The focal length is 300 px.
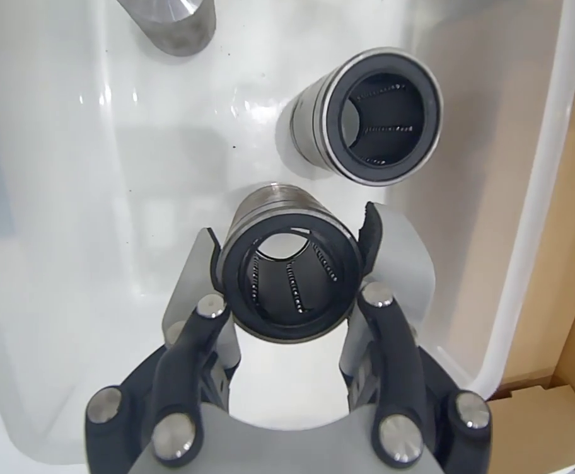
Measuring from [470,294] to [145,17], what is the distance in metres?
0.17

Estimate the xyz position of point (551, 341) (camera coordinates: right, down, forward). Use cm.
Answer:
(25.8, 10.4, 27.4)

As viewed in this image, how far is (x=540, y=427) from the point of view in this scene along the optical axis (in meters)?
0.26

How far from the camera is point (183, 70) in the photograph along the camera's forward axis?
161 mm

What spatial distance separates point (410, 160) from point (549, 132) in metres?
0.05

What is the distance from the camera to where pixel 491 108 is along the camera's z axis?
0.379 feet

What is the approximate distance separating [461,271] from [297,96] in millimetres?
129

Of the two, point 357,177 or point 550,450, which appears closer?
point 357,177

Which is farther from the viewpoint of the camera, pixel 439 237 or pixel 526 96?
pixel 439 237

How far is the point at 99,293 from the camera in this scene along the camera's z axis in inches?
7.22

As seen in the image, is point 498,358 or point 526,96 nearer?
point 526,96

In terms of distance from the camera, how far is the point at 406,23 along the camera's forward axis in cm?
16.3

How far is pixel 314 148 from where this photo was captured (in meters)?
0.13

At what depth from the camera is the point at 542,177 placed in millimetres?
100

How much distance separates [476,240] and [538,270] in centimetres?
17.5

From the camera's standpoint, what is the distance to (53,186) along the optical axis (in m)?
0.15

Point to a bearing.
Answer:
[289,281]

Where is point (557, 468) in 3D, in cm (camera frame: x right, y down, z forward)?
(23.4, 20.2, 23.4)
